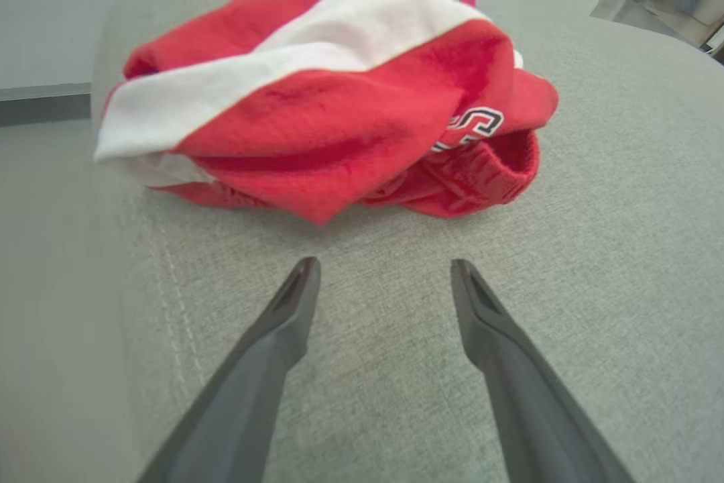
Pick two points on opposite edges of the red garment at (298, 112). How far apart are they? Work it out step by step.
Real span: about 17.0 cm
Opposite edges: (106, 112), (553, 112)
Apparent span = 553 - 106 = 447 px
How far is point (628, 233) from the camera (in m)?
0.176
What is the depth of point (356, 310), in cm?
13.1
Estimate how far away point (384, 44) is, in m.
0.110
